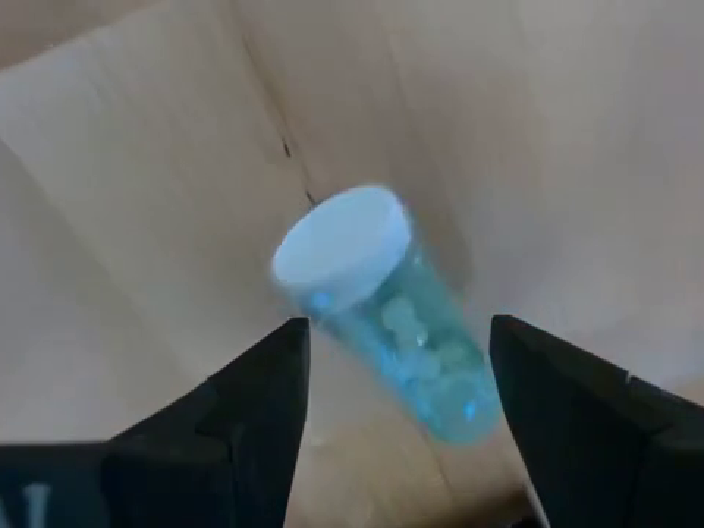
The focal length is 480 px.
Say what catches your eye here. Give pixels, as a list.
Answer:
- pale green medicine bottle (387, 345)

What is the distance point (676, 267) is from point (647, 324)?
1.8cm

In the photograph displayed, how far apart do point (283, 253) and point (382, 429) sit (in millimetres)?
65

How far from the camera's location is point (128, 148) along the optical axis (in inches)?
3.41

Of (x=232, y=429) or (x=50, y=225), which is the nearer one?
(x=232, y=429)

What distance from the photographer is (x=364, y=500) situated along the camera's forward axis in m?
0.149

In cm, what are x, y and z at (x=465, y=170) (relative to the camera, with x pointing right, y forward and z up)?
(2.4, 9.8, 1.9)

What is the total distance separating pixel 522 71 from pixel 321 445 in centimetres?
10.8

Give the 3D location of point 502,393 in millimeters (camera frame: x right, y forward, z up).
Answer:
(32, 100, -27)

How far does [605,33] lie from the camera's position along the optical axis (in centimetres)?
8.7

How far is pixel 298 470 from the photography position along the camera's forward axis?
0.454ft

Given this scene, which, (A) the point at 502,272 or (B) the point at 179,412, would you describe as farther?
(A) the point at 502,272

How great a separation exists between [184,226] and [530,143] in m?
0.072

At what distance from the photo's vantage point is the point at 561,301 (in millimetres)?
118

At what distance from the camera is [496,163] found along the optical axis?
97 millimetres

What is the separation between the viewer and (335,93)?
86mm

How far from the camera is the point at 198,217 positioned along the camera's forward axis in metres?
0.095

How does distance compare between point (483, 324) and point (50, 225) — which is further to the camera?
point (483, 324)
